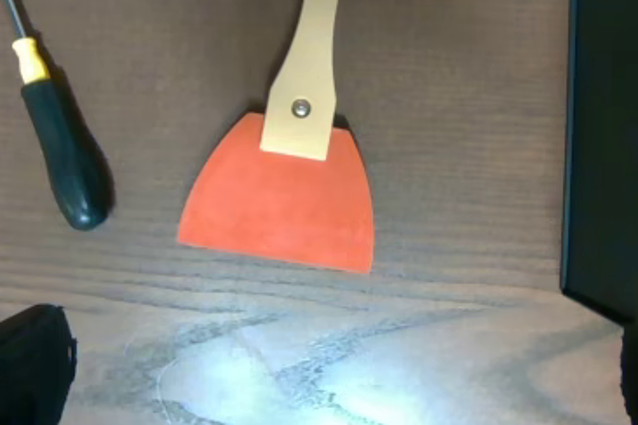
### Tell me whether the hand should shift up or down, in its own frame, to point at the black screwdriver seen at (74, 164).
down

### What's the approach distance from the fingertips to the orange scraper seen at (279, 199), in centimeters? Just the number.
17.0

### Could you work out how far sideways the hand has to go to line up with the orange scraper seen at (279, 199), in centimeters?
3.5 to the left

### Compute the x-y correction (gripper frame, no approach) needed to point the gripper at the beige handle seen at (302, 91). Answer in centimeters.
2.4 to the left / 3.0 down

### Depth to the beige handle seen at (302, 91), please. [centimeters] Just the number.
28.4

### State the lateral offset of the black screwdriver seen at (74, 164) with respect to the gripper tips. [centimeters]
13.2 to the left

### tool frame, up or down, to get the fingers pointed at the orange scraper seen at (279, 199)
down

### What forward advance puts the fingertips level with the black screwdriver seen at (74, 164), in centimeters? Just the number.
16.6

